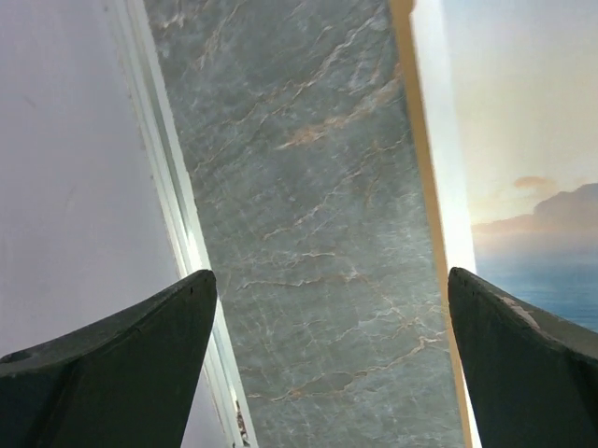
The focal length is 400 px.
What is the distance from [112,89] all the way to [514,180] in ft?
1.05

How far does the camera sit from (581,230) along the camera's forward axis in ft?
0.69

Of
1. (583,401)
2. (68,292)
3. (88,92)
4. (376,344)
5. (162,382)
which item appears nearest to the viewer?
(583,401)

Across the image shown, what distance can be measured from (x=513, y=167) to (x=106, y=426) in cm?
22.0

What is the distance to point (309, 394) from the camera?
329 millimetres

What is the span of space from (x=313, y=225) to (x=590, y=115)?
0.579ft

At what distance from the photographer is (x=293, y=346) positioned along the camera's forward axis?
0.32 m

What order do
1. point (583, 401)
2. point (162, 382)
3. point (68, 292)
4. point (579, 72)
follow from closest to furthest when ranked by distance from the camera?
point (583, 401) → point (162, 382) → point (579, 72) → point (68, 292)

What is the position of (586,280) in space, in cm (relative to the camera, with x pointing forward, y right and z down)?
(21.5, 16.4, 3.2)

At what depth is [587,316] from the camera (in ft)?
0.72

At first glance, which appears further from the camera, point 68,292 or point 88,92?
point 88,92

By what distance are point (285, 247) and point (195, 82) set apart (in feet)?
0.44

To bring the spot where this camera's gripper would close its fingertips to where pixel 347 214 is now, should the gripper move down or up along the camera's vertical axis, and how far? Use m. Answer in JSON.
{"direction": "up", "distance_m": 0.026}

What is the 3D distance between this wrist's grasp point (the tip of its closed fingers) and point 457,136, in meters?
0.13

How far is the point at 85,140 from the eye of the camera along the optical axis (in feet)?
1.12

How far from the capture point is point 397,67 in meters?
0.23

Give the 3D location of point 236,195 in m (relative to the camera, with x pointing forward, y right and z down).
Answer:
(0.307, -0.046, -0.021)

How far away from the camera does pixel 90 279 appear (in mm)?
338

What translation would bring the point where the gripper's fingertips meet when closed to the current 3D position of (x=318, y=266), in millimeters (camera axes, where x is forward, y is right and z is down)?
(145, 3, 12)

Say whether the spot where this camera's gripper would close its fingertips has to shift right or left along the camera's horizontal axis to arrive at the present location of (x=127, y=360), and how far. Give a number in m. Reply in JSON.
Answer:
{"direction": "left", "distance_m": 0.047}

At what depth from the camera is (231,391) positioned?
0.37m

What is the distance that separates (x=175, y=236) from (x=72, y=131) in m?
0.12

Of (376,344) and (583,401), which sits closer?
(583,401)

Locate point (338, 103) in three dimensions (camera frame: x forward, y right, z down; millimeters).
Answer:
(255, 26, -77)

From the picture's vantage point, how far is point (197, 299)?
0.424 ft

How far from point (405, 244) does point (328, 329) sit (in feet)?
0.30

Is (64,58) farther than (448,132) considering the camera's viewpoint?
Yes
